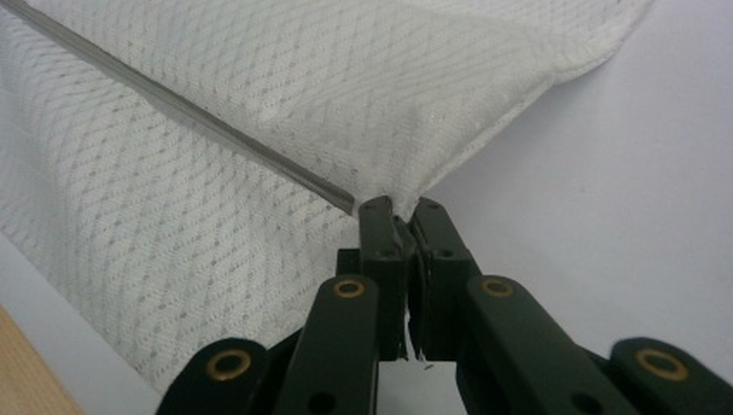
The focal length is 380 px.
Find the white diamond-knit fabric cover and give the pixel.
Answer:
[286,113]

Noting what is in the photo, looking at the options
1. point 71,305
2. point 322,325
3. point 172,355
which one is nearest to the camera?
point 322,325

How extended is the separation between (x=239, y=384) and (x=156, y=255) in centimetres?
11.1

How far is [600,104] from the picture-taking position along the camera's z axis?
6.82 inches

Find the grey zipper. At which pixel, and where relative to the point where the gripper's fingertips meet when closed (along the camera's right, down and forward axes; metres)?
(191,116), offset (-0.092, -0.049, 0.065)

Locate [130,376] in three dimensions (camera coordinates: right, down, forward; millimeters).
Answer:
(-86, 62, 136)

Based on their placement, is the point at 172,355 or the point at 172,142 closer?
the point at 172,355

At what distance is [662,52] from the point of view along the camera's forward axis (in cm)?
18.4

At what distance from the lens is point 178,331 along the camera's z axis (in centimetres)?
12.2

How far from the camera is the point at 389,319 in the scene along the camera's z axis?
0.08 m

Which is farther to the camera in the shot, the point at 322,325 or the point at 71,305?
the point at 71,305

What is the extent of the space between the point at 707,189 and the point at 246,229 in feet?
0.61

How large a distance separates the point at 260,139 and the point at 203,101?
0.04m

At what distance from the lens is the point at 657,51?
0.605ft

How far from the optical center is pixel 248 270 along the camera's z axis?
134 millimetres

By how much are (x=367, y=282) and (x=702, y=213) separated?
0.15 m

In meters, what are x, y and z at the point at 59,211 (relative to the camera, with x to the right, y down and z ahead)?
(-0.134, 0.002, 0.163)

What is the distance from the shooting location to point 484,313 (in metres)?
0.06

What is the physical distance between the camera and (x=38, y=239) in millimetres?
163
